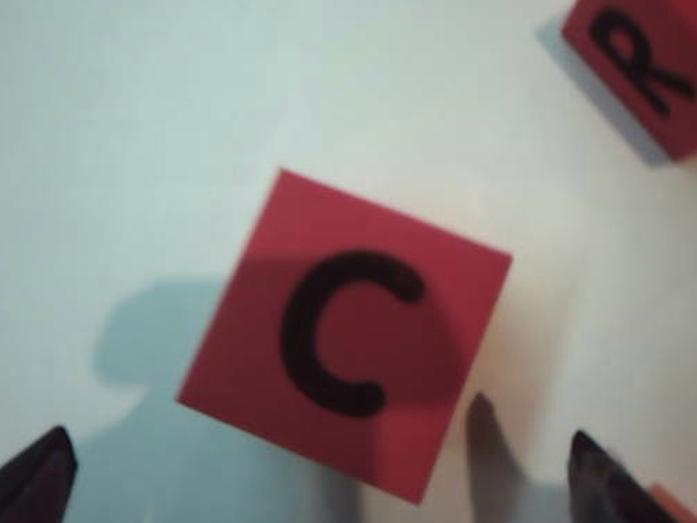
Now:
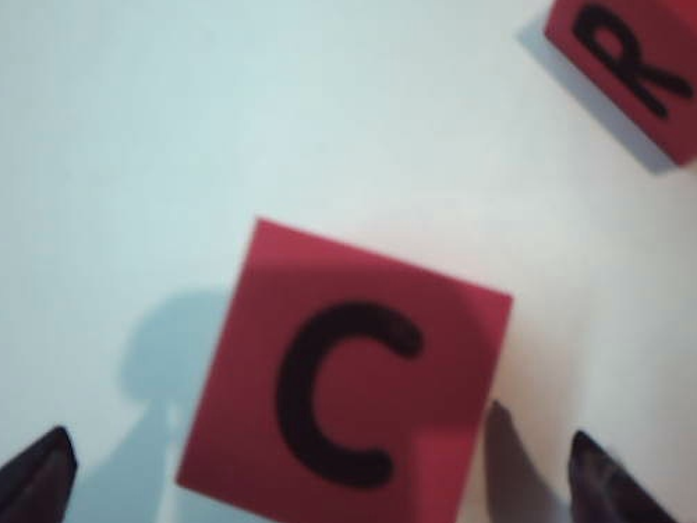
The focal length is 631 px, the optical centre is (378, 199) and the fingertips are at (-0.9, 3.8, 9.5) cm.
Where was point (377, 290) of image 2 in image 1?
[385, 241]
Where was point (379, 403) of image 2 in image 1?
[378, 342]
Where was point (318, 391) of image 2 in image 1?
[321, 328]
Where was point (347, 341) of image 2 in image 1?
[352, 285]
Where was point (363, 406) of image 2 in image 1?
[362, 344]
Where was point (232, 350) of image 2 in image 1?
[244, 286]
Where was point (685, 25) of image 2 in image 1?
[694, 32]
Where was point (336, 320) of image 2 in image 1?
[344, 265]
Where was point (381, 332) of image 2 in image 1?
[385, 279]
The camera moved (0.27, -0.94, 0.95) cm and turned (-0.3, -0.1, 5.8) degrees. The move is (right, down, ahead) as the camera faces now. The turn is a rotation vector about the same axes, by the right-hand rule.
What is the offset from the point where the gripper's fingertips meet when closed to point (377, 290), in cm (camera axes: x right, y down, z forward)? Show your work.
In image 1: (385, 241)
Lens distortion: small
Corrected for the turn = (385, 241) rotated by (0.3, 0.1, -5.8) degrees = (390, 237)
Shift in y = 237 − 290 = -53 px
Pixels from centre = 237 − 199 = 38 px
Depth = (focal length × move down − pixels from centre × move ahead) / shift = (631 × (-0.94) − 38 × 0.95) / (-53) = (-593.14 − 36.1) / (-53) = -629.24 / (-53) = 11.9 cm
Right of the camera = (x − centre x) × depth / focal length = (377 − 378) × 11.9 / 631 = 0.0 cm
Down from the camera = (y − centre y) × depth / focal length = (290 − 199) × 11.9 / 631 = 1.7 cm
Offset = (right, down, depth) − fingertips = (0.0, 1.7, 11.9) − (-0.9, 3.8, 9.5) = (0.9, -2.1, 2.4) cm
Would closing now pinch that exact spot? no
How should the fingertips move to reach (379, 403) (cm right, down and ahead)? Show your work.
In image 1: (378, 342)
Lens distortion: small
Corrected for the turn = (378, 342) rotated by (0.3, 0.1, -5.8) degrees = (393, 338)
Shift in y = 338 − 403 = -65 px
Pixels from centre = 338 − 199 = 139 px
Depth = (focal length × move down − pixels from centre × move ahead) / shift = (631 × (-0.94) − 139 × 0.95) / (-65) = (-593.14 − 132.05) / (-65) = -725.19 / (-65) = 11.2 cm
Right of the camera = (x − centre x) × depth / focal length = (379 − 378) × 11.2 / 631 = 0.0 cm
Down from the camera = (y − centre y) × depth / focal length = (403 − 199) × 11.2 / 631 = 3.6 cm
Offset = (right, down, depth) − fingertips = (0.0, 3.6, 11.2) − (-0.9, 3.8, 9.5) = (0.9, -0.2, 1.7) cm
Would closing now pinch that exact spot? no
